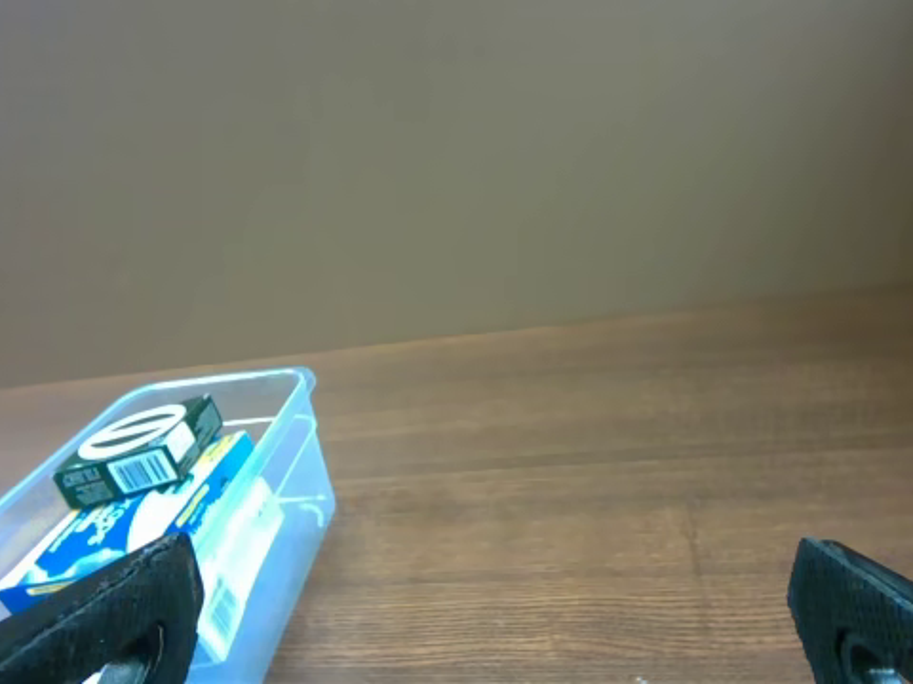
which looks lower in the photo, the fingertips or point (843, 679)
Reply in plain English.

In the photo, point (843, 679) appears lower than the fingertips.

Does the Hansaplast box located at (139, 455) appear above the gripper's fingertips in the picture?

Yes.

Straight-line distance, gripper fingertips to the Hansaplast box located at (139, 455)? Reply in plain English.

Straight-line range from the fingertips to the Hansaplast box located at (139, 455): 11.7 inches.

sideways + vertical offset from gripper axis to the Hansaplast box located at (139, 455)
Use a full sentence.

It's 7.7 inches left and 4.6 inches down in the gripper's frame.

